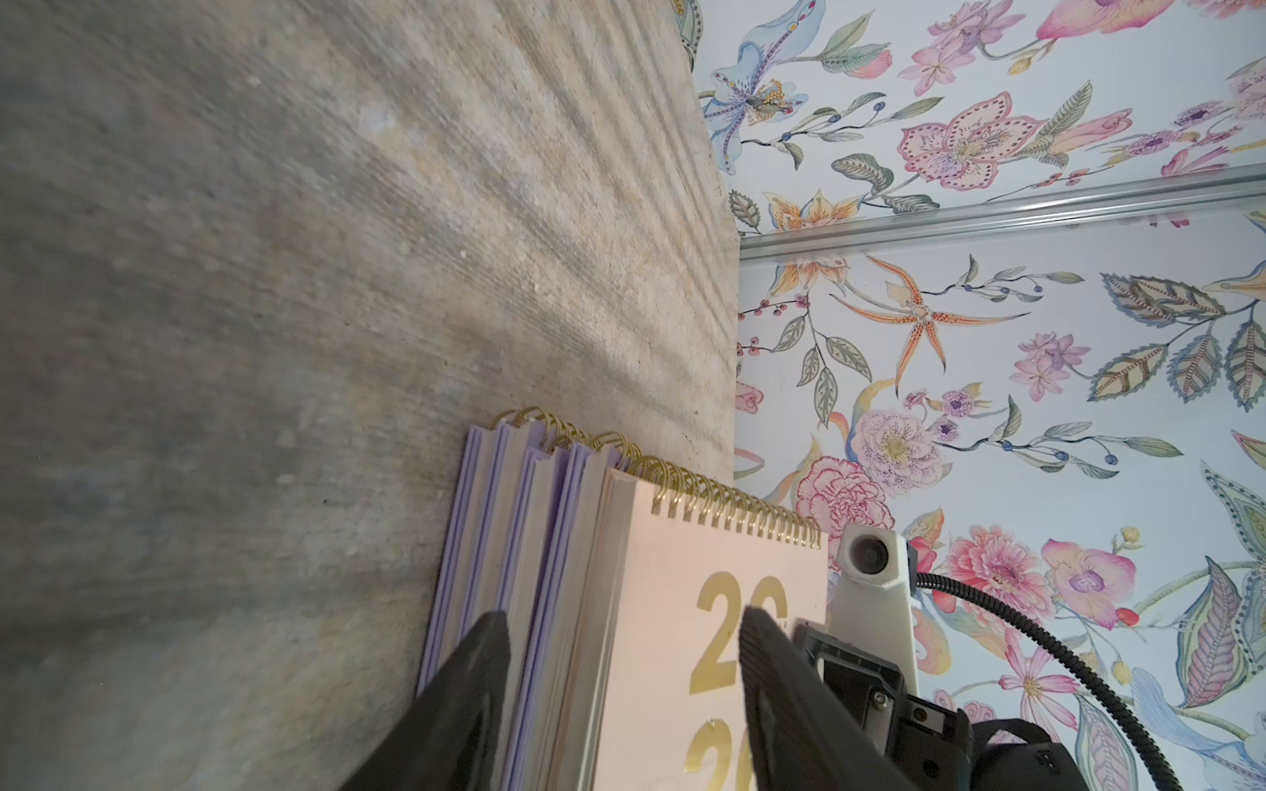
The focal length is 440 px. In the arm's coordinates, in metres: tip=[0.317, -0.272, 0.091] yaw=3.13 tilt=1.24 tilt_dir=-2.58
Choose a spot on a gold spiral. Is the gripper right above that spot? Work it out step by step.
Gold spiral: pixel (692, 498)
Spot straight below the gripper: (363, 585)
Gap right in the picture ≈ 0.065 m
Gap up in the picture ≈ 0.017 m
Picture right, in the arm's axes = (cos(yaw), sin(yaw)) = (cos(3.13), sin(3.13)) = (-1.000, 0.012)
Picture up, in the arm's axes = (-sin(yaw), cos(yaw)) = (-0.012, -1.000)
Move = gap right * picture right + gap up * picture up = 0.065 * (-1.000, 0.012) + 0.017 * (-0.012, -1.000) = (-0.065, -0.016) m
New position = tip + move = (0.317, -0.272) + (-0.065, -0.016) = (0.252, -0.288) m
Length of the move = sqrt((-0.065)^2 + (-0.016)^2) = 0.067 m
Lined up (within 0.02 m)? 0.067 >= 0.02, so no
